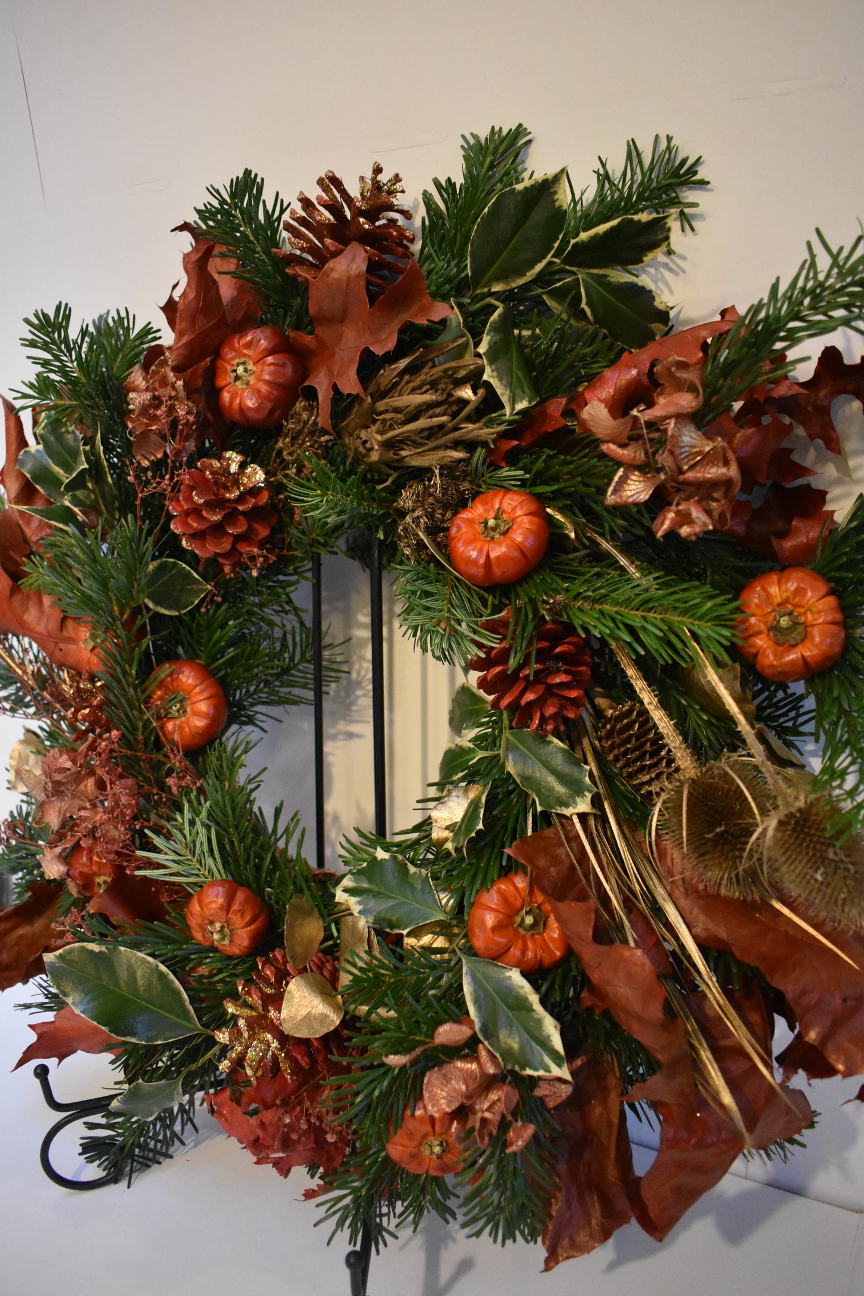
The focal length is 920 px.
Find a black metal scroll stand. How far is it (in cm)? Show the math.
Pixel: (381, 827)
Endpoints: (117, 1179), (376, 537)
Span in pixels = sqrt((376 - 117)**2 + (1179 - 537)**2) = 692 px
True span ~ 31.8 cm
Distance = focal length * true span / span in pixels = 920 * 31.8 / 692 = 42.3 cm
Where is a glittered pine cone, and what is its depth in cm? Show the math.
Pixel: (538, 676)
Endpoints: (469, 664), (586, 683)
Span in pixels = sqrt((586 - 469)**2 + (683 - 664)**2) = 119 px
True span ~ 4.3 cm
Distance = focal length * true span / span in pixels = 920 * 4.3 / 119 = 33.2 cm
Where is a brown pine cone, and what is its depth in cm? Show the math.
Pixel: (348, 228)
Endpoints: (274, 249), (409, 219)
Span in pixels = sqrt((409 - 274)**2 + (249 - 219)**2) = 138 px
True span ~ 5.6 cm
Distance = focal length * true span / span in pixels = 920 * 5.6 / 138 = 37.3 cm
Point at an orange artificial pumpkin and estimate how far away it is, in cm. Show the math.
Pixel: (790, 625)
Endpoints: (782, 572), (797, 681)
Span in pixels = sqrt((797 - 782)**2 + (681 - 572)**2) = 110 px
True span ~ 3.8 cm
Distance = focal length * true span / span in pixels = 920 * 3.8 / 110 = 31.8 cm
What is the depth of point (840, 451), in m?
0.36
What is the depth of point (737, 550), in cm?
36.9
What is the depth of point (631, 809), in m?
0.34
